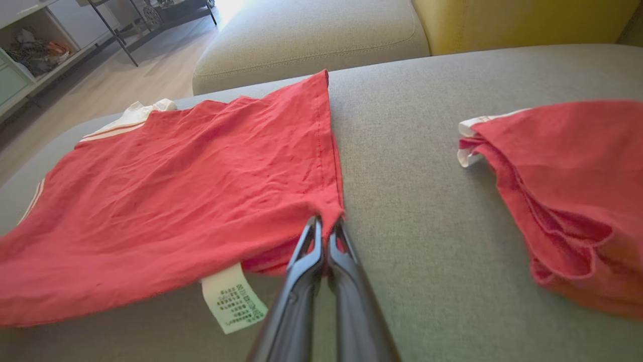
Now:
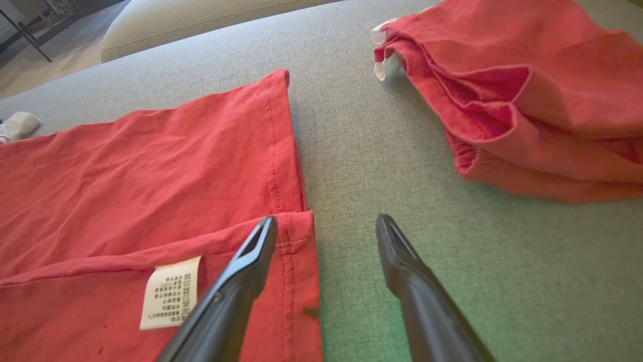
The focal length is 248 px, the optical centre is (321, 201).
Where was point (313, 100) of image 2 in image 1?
[397, 176]
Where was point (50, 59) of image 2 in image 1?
[137, 64]
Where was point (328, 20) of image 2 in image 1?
[410, 87]
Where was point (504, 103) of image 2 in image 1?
[585, 244]
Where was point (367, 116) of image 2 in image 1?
[448, 201]
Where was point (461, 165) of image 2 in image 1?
[536, 271]
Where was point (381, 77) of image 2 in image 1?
[463, 163]
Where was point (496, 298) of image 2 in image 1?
out of view
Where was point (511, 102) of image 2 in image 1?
[592, 246]
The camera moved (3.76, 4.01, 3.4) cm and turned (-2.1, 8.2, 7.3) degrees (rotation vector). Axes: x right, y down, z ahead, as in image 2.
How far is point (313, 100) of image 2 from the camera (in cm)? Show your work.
Same point in image 1: (397, 176)
Lens distortion: small
With the camera's turn undone = (397, 176) rotated by (2.1, -8.2, -7.3) degrees = (356, 161)
Parallax in y = 161 − 100 = 61 px
Pixels from centre = 161 − 201 = -40 px
Depth = (focal length × move down − pixels from centre × move ahead) ÷ parallax = (248 × 4.01 − (-40) × 3.4) ÷ 61 = (994.48 − (-136)) ÷ 61 = 1130.48 ÷ 61 = 18.5 cm
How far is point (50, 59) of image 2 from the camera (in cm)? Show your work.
Same point in image 1: (137, 64)
Lens distortion: too large to triangulate
Estimated depth ≈ 148.8 cm
